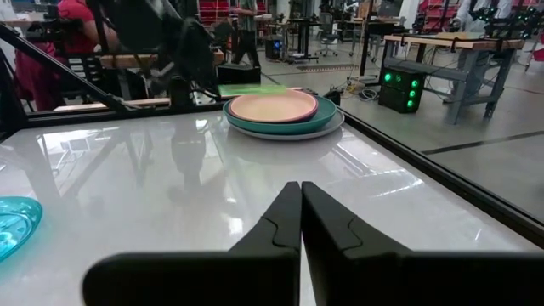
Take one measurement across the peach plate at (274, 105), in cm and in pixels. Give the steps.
Actual size ≈ 18.9 cm
Opposite edges: (229, 111), (317, 103)
Size in the image = √((317 - 229)² + (111 - 103)²) = 88 px
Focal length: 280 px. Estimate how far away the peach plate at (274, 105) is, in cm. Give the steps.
Distance = focal length · actual size / size in the image = 280 · 18.9 / 88 = 60.1 cm
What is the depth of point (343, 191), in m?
0.40
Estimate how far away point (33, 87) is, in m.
1.62
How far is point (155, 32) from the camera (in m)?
0.37
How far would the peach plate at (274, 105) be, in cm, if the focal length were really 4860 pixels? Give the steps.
Distance = focal length · actual size / size in the image = 4860 · 18.9 / 88 = 1043.8 cm
